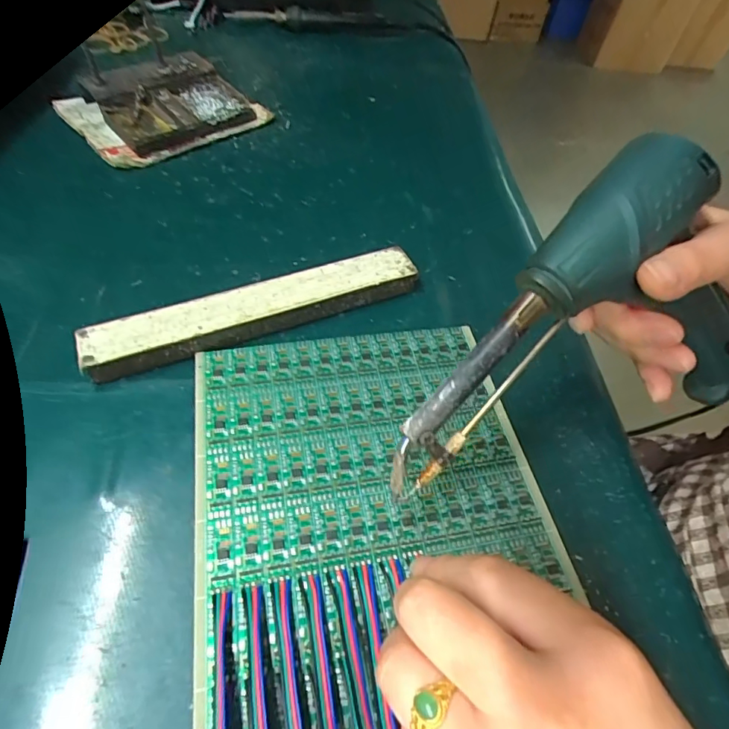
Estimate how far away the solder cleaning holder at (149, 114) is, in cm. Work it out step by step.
Opposite edges: (51, 102), (273, 120)
Physical size ≈ 19.7 cm
Size in the image = √((273 − 51)² + (120 − 102)²) = 223 px
Focal length ≈ 480 px
Distance = focal length × physical size ÷ size in the image = 480 × 19.7 ÷ 223 = 42.4 cm
